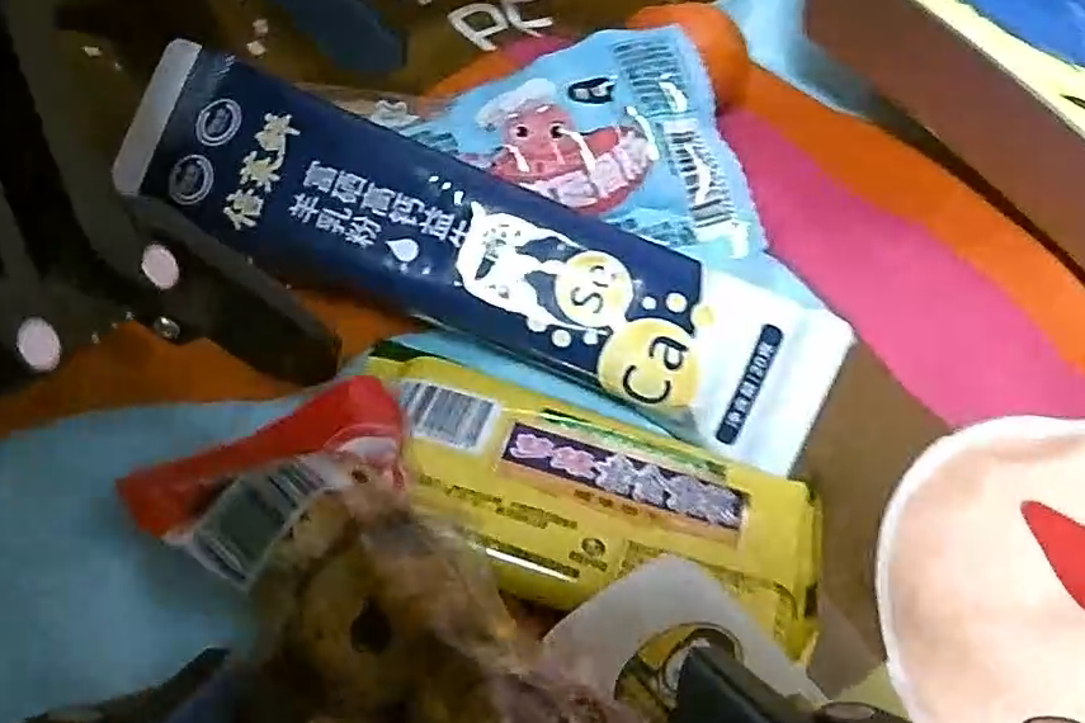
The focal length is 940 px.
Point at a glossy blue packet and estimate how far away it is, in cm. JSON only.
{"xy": [325, 195], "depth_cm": 20.5}
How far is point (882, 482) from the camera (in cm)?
19.7
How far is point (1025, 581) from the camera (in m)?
0.179
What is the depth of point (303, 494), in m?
0.161
